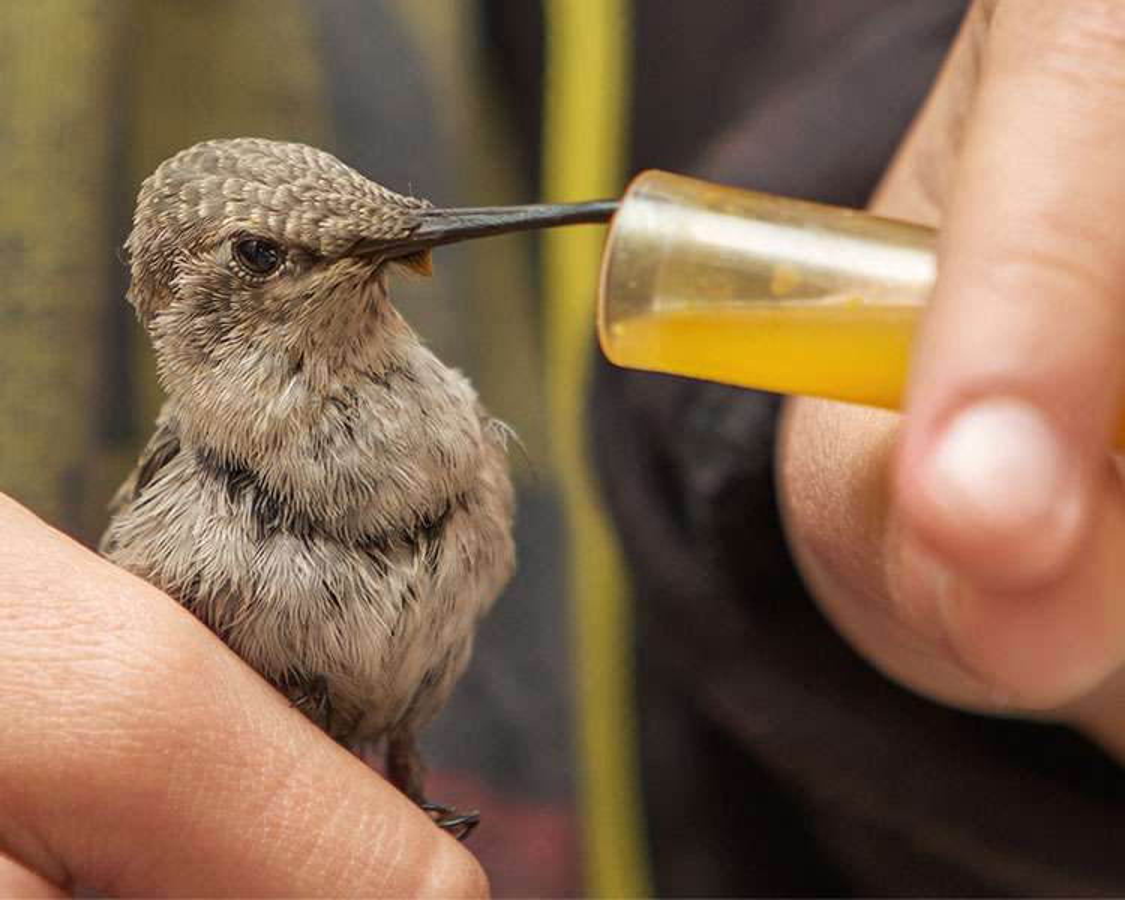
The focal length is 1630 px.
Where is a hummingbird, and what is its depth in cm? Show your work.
Pixel: (315, 438)
Edges: (249, 138), (447, 828)
Size in pixels = sqrt((447 - 249)^2 + (828 - 138)^2) = 718 px
True size ≈ 4.9 cm
Distance = focal length * true size / size in pixels = 1630 * 4.9 / 718 = 11.1 cm
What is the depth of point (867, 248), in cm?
9.5
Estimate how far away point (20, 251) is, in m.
0.142
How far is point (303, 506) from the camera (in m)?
0.111
